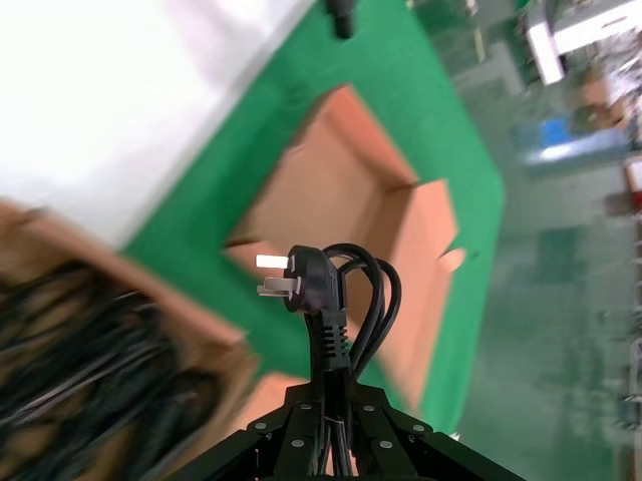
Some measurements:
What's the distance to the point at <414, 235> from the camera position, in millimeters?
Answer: About 558 mm
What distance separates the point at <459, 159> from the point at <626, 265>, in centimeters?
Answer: About 548.7 cm
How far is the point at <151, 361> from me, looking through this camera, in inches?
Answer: About 12.0 in
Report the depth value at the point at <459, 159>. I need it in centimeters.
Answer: About 76.1 cm
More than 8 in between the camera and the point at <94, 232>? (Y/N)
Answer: Y
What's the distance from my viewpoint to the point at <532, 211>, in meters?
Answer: About 3.106 m
